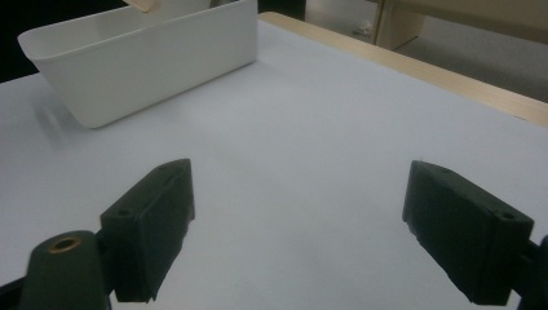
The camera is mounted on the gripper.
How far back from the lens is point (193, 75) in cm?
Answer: Looks like 37.4cm.
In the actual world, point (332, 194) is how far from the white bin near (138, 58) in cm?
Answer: Around 25.9cm, point to point.
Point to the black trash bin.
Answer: I can't see the black trash bin here.
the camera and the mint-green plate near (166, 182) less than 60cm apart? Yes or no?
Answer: I don't see any mint-green plate in this image.
